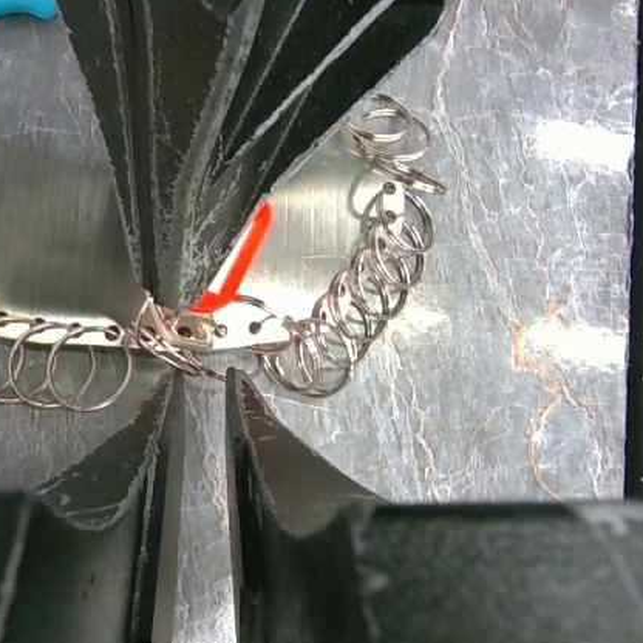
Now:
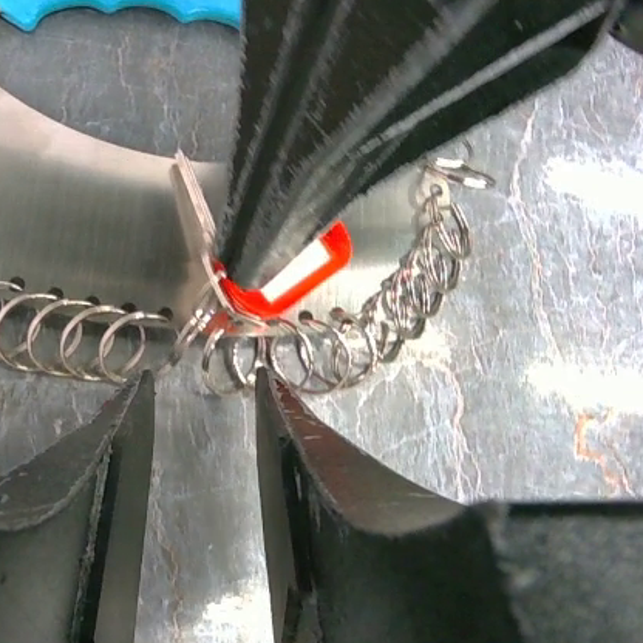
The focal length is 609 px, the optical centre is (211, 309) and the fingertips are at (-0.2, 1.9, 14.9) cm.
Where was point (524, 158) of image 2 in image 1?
[448, 70]
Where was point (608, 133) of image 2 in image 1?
[534, 42]
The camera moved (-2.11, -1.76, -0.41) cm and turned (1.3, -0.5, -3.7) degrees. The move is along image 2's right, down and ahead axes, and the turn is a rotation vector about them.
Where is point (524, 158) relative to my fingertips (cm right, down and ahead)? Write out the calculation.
Same point in image 1: (448, 70)
Lens distortion: small
With the camera's turn undone = (448, 70) rotated by (-1.3, 0.5, 3.7) degrees = (467, 101)
Shift in x = 467 - 524 = -57 px
Pixels from centre = 467 - 211 = 256 px
Depth = (focal length * move right - pixels from centre * move ahead) / shift = (609 * (-2.11) - 256 * (-0.41)) / (-57) = (-1284.99 - (-104.96)) / (-57) = -1180.03 / (-57) = 20.7 cm
Right of the camera: about 10.8 cm
Down from the camera: about -5.2 cm
Offset = (right, down, depth) - fingertips = (10.8, -5.2, 20.7) - (-0.2, 1.9, 14.9) = (11.0, -7.1, 5.8) cm
Would the fingertips close on that exact spot? no
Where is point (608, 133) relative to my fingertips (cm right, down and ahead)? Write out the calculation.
Same point in image 1: (534, 42)
Lens distortion: small
With the camera's turn undone = (534, 42) rotated by (-1.3, 0.5, 3.7) degrees = (554, 78)
Shift in y = 78 - 133 = -55 px
Pixels from centre = 78 - 309 = -231 px
Depth = (focal length * move down - pixels from centre * move ahead) / shift = (609 * (-1.76) - (-231) * (-0.41)) / (-55) = (-1071.84 - 94.71) / (-55) = -1166.55 / (-55) = 21.2 cm
Right of the camera: about 14.1 cm
Down from the camera: about -6.2 cm
Offset = (right, down, depth) - fingertips = (14.1, -6.2, 21.2) - (-0.2, 1.9, 14.9) = (14.3, -8.1, 6.3) cm
Would the fingertips close on that exact spot? no
